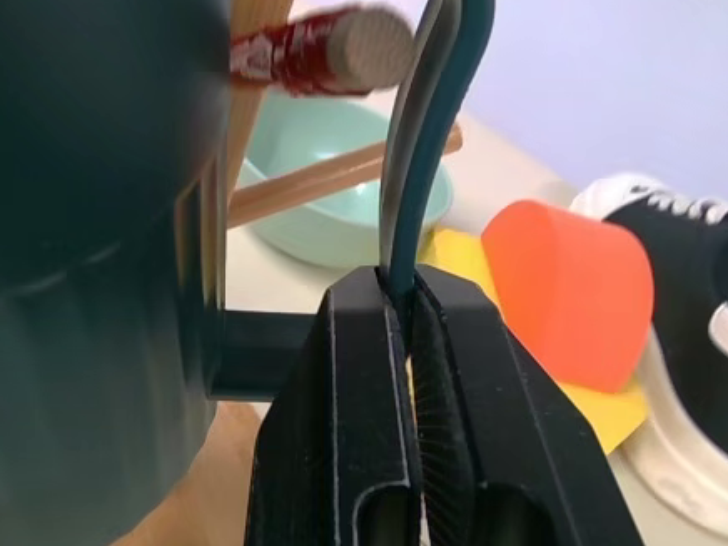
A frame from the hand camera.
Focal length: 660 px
How far from the camera would you say the thin loop handle at pixel (460,59) is? Give it in centimeters.
6.9 cm
Camera-to-point at (75,465) range? Give it in centimeters.
8.5 cm
Is it the case that the point at (565,242) is closer to the camera than the point at (49,536)? Return a boolean.
false
What distance is the point at (470,428) from the camera at? Give it in centimeters.
6.3 cm
Estimate the camera's range to the point at (107,530). Give it in centimeters.
10.1 cm
At what distance from the camera does the point at (451,50) appear? Give it in centimeters.
6.9 cm
